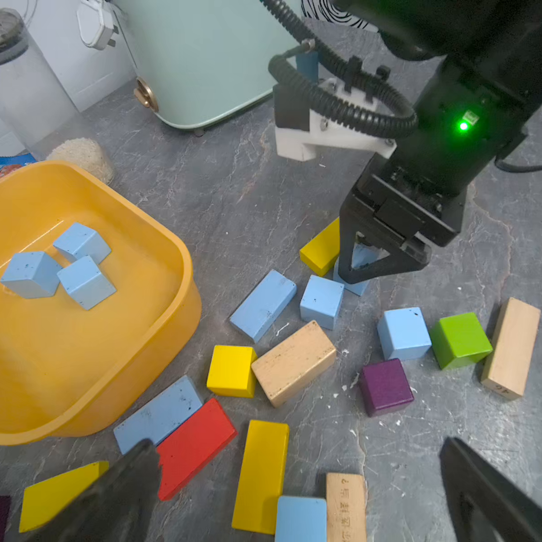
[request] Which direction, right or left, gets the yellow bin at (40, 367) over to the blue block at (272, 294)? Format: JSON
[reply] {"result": "right"}
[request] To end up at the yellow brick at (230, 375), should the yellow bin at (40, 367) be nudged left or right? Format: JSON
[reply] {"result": "right"}
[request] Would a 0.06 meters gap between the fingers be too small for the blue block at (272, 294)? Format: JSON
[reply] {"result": false}
